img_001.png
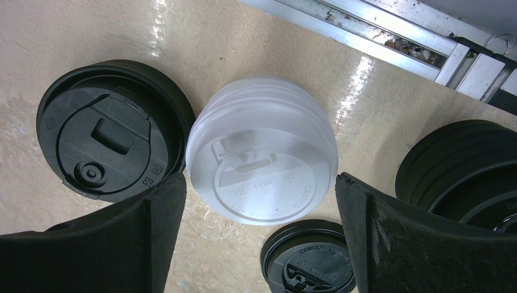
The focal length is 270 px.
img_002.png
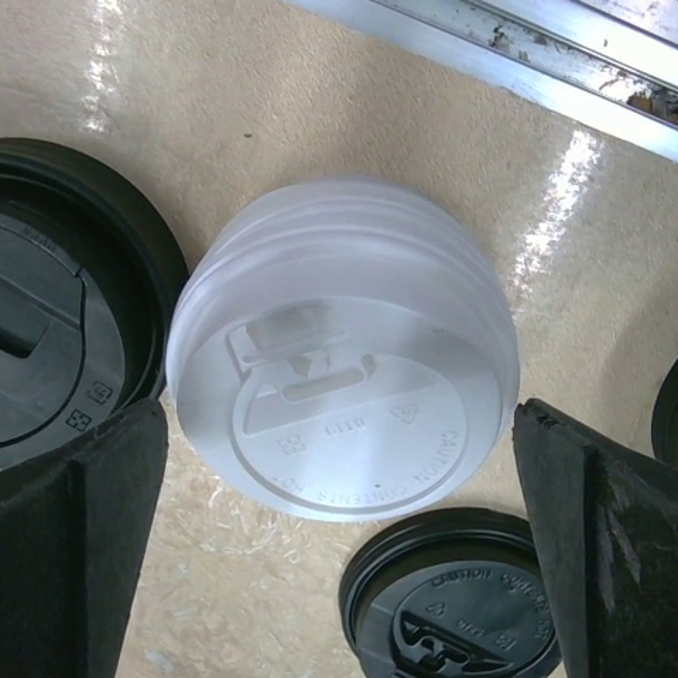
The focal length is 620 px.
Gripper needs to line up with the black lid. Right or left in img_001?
left
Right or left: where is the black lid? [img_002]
left
